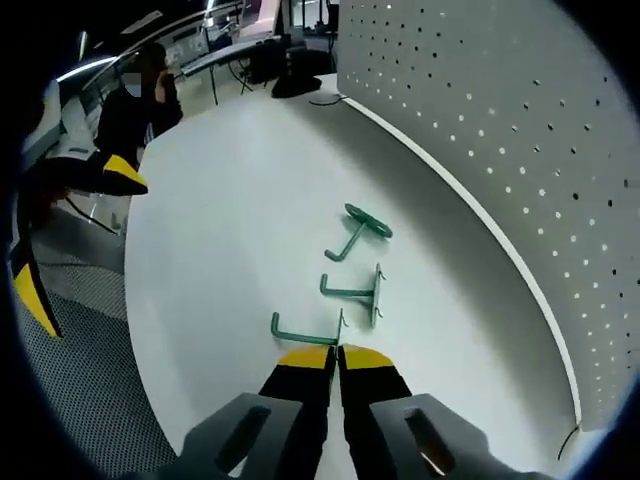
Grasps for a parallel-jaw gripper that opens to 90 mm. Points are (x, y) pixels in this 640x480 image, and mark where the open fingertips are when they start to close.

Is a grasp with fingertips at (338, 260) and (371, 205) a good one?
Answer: Yes

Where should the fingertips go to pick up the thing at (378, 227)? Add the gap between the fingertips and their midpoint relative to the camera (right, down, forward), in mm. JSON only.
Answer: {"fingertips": [[327, 211], [406, 245]], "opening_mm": 71, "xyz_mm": [28, -14, 168]}

